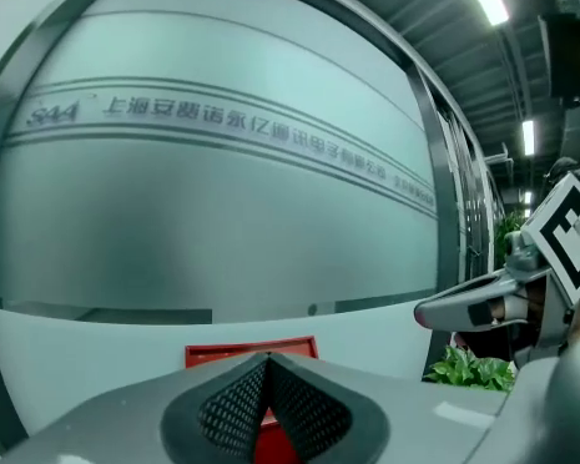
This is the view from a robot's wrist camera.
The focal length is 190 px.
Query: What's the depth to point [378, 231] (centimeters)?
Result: Roughly 71.6 centimeters from the viewpoint.
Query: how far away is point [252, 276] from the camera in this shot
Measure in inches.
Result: Its depth is about 17.9 inches.
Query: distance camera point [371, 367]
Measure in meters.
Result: It's roughly 0.639 meters from the lens.
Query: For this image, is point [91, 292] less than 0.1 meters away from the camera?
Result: No.
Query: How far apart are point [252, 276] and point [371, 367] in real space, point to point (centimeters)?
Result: The distance is about 65.1 centimeters.
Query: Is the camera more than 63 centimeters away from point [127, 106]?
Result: No.
